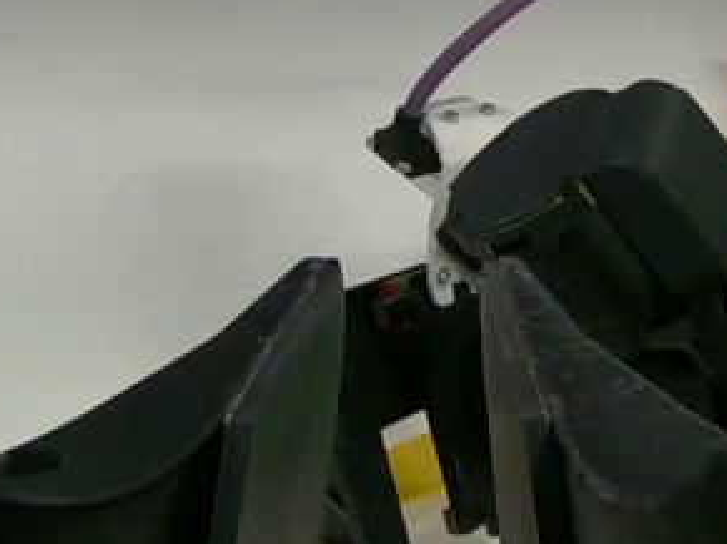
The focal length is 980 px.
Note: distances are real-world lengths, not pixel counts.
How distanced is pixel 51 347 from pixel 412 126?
0.708ft

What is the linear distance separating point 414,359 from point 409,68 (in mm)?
313

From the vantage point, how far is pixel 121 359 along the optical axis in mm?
470

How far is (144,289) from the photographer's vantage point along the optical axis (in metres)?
0.492

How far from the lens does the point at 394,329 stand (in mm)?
341

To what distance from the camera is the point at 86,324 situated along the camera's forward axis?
475mm

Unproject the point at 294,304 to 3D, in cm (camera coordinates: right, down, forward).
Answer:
(-0.8, 0.4, 12.0)

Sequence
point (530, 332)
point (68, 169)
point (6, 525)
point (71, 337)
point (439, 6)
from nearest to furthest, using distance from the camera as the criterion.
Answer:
1. point (6, 525)
2. point (530, 332)
3. point (71, 337)
4. point (68, 169)
5. point (439, 6)

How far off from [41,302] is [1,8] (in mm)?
194

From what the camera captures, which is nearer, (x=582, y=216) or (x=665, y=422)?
(x=665, y=422)

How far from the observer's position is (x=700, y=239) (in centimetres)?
22.8

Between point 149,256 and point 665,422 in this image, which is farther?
point 149,256

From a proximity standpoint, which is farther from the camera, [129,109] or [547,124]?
[129,109]

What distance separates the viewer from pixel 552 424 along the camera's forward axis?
0.082 metres

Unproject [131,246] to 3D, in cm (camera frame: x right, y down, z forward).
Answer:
(-11.5, -1.4, 50.2)

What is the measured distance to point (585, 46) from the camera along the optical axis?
661 mm

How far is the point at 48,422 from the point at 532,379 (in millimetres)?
389

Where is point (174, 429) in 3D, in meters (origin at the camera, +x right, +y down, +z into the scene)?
(-0.016, 0.013, 0.085)

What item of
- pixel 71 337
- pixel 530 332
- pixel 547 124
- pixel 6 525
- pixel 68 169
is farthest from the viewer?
pixel 68 169

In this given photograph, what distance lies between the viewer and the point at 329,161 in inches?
21.95

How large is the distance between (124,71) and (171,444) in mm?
509

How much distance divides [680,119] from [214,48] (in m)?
0.394

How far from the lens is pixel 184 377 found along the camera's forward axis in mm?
98
